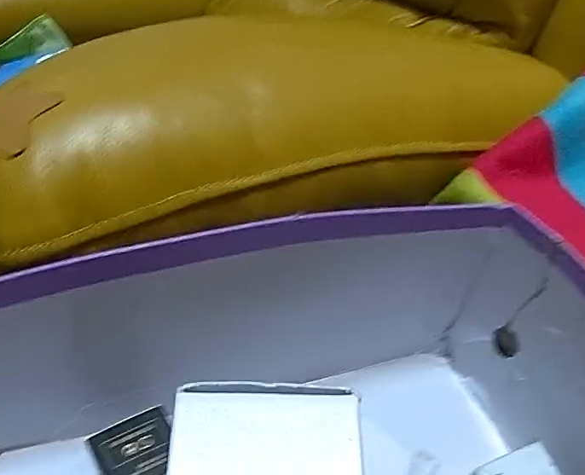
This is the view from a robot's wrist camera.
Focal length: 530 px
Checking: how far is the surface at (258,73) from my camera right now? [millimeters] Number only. 268
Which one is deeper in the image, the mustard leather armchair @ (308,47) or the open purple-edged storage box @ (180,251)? mustard leather armchair
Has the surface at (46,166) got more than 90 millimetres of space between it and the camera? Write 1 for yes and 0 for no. 1
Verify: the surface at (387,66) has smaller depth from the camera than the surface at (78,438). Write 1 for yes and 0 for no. 0
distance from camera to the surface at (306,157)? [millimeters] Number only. 256
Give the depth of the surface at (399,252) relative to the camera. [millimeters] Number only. 256
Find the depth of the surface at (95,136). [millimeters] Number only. 209
